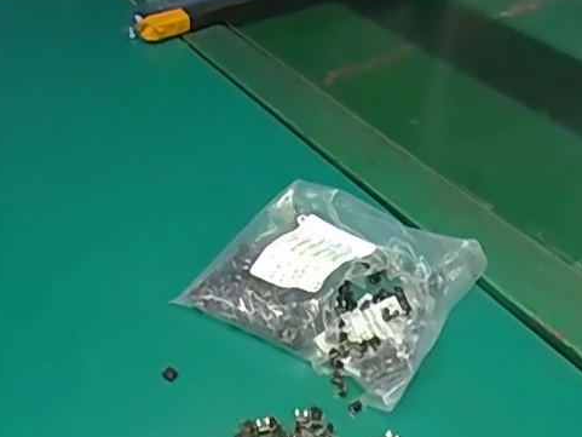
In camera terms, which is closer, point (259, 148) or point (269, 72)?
point (269, 72)

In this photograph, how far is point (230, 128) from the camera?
0.902m

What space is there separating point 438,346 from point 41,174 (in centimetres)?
88.6

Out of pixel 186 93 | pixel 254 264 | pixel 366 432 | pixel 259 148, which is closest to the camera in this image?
pixel 366 432

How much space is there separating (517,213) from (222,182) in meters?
0.586

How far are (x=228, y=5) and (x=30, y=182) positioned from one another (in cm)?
52.0

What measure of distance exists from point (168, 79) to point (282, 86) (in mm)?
198

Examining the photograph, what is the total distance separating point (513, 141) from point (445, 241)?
0.636 feet

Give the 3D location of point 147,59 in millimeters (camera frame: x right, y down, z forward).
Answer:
(-159, -175, 744)

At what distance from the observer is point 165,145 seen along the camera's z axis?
1010 mm

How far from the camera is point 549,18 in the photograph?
2.364 ft

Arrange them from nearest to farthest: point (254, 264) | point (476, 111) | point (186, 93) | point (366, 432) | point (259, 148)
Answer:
point (366, 432) < point (254, 264) < point (476, 111) < point (186, 93) < point (259, 148)

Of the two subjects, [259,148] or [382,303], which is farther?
[259,148]

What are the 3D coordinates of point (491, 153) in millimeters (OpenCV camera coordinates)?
(168, -55, 559)

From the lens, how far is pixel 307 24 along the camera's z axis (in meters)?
0.801

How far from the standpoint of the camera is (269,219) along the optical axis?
1.462 feet

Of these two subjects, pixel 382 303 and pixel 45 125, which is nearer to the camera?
pixel 382 303

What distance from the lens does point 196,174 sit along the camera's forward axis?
3.322 feet

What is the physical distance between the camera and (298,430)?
0.337 metres

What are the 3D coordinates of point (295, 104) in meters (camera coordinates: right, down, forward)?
(0.005, -0.107, 0.633)

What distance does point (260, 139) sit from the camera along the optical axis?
911mm

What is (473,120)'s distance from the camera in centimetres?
58.7

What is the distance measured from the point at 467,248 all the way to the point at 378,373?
0.362ft
